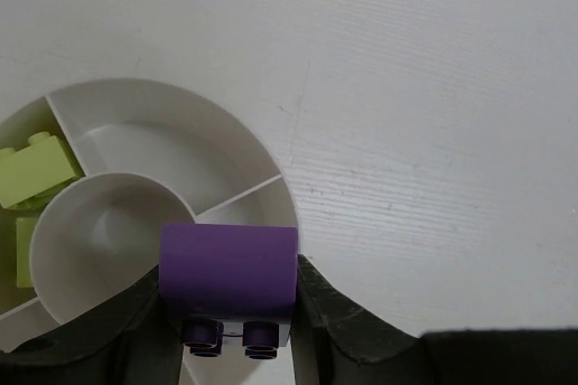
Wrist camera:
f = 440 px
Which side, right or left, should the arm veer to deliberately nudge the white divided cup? Left.
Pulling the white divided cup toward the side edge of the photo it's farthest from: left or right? Right.
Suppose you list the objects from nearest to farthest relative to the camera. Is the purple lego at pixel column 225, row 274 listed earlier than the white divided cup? Yes.
